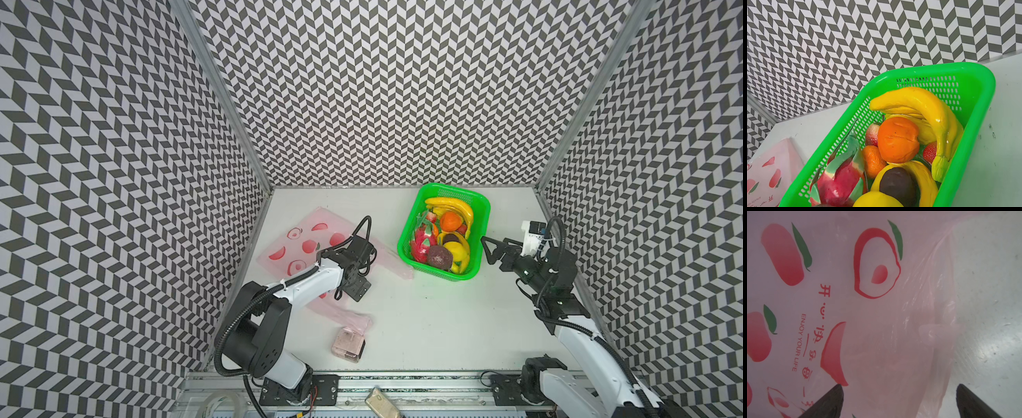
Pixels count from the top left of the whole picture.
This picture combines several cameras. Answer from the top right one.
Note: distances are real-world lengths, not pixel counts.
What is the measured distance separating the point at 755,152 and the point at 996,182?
88.6 cm

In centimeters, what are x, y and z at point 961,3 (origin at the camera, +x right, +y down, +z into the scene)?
(15.0, -18.6, 42.2)

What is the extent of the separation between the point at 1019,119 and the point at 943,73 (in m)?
0.13

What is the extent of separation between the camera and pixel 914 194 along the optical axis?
278mm

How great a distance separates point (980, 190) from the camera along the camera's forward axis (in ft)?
0.92

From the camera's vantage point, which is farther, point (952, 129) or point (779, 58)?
point (779, 58)

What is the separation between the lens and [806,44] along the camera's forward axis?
1.779ft

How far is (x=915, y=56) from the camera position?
1.679 feet

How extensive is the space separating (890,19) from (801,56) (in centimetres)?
30.3

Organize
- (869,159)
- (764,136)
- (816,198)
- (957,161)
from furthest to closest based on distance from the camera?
(764,136), (869,159), (816,198), (957,161)

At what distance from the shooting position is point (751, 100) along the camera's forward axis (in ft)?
2.54

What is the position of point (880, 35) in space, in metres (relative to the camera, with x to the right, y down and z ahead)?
(-0.012, -0.158, 0.490)

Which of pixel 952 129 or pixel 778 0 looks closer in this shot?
pixel 952 129

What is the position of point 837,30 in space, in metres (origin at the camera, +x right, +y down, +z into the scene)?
(-0.128, -0.180, 0.499)

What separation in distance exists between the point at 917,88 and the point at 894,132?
8.0 cm

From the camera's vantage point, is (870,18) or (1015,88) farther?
(870,18)

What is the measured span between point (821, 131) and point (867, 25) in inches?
12.92

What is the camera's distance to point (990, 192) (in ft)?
0.89

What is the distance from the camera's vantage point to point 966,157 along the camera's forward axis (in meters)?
0.22

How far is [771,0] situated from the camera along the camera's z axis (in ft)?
1.57

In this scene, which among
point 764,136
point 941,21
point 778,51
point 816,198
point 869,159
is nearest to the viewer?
point 816,198

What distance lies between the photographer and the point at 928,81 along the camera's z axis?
375 mm

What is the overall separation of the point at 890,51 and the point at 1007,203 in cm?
38.5
